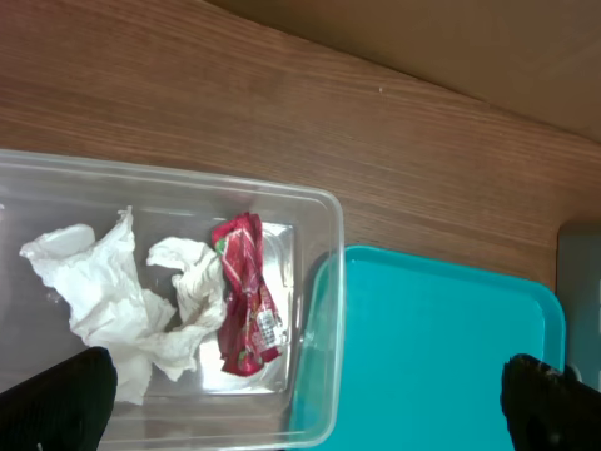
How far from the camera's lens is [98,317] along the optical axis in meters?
0.32

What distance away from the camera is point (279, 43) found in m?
0.44

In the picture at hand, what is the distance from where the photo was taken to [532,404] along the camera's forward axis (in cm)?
8.2

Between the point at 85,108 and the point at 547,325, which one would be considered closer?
the point at 85,108

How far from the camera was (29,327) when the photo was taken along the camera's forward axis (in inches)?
13.35

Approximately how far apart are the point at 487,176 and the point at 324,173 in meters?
0.21

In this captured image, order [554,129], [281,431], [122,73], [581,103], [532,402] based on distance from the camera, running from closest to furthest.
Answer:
[532,402] < [281,431] < [122,73] < [581,103] < [554,129]

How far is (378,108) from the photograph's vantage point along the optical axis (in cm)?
46.0

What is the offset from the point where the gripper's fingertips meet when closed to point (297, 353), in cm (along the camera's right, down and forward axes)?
(-0.5, 8.8, 29.1)

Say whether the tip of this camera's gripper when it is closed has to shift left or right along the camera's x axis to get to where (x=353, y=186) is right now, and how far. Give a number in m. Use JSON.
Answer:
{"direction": "right", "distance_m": 0.056}

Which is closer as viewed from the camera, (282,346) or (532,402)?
(532,402)

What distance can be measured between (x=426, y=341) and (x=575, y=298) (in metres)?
0.19

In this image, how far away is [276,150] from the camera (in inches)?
16.59

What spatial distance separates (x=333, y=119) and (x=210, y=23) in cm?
16.2

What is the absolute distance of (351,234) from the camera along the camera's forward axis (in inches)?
16.79

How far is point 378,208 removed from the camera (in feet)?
1.44

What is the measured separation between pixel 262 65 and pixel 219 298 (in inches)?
9.78

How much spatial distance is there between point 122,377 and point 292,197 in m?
0.20

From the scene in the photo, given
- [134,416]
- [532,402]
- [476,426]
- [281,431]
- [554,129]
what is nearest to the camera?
[532,402]

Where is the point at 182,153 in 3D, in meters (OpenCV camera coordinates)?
(-0.114, -0.070, 0.397)

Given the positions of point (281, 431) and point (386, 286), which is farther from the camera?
point (386, 286)

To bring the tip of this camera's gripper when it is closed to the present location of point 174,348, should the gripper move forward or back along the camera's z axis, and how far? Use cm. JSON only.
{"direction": "forward", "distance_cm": 22.9}

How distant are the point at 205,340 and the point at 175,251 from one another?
0.08m

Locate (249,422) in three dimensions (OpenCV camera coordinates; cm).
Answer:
(-4.5, 17.6, 36.3)

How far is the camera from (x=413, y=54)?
1.438ft

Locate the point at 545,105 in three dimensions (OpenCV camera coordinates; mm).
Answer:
(296, -145, 479)

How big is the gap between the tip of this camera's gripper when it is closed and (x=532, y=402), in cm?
4.8
